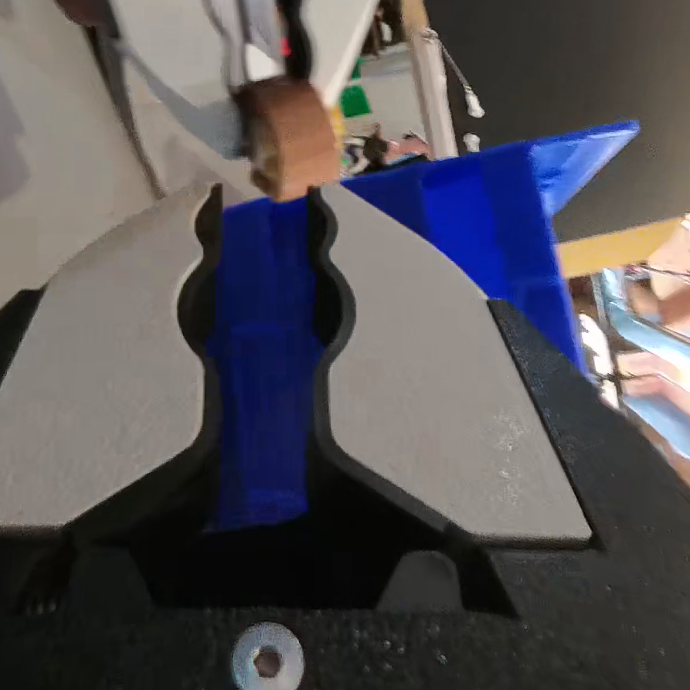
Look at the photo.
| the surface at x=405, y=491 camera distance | 7.3 cm |
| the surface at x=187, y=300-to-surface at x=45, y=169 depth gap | 11.1 cm |
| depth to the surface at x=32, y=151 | 19.7 cm |
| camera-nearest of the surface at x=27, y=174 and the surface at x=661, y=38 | the surface at x=27, y=174 |
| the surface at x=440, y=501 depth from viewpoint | 7.3 cm |
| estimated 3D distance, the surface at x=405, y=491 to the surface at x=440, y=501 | 0.4 cm |
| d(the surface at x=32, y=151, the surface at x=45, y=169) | 0.9 cm |
